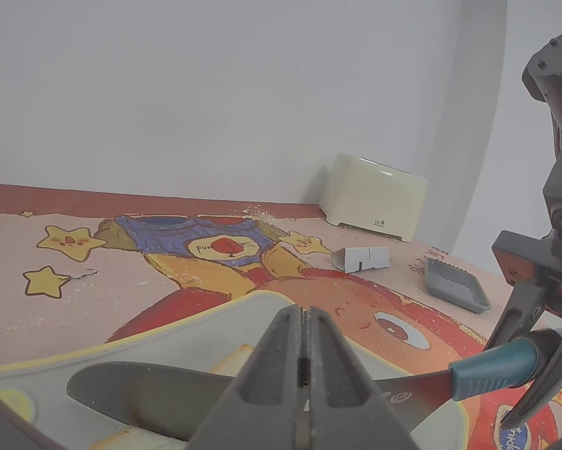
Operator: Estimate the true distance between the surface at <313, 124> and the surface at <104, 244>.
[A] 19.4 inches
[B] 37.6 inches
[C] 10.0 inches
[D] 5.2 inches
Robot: [A]
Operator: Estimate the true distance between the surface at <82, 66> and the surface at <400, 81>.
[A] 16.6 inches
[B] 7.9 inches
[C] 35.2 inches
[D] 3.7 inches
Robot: [C]
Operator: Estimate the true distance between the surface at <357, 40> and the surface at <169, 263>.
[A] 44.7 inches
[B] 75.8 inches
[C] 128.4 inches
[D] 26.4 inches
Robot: [D]
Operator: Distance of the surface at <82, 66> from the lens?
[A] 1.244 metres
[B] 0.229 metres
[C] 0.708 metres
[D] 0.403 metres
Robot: [B]
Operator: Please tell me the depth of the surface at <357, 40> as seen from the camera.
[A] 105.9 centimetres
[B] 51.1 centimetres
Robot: [B]
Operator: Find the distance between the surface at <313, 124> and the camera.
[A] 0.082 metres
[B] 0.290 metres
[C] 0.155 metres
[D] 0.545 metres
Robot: [D]
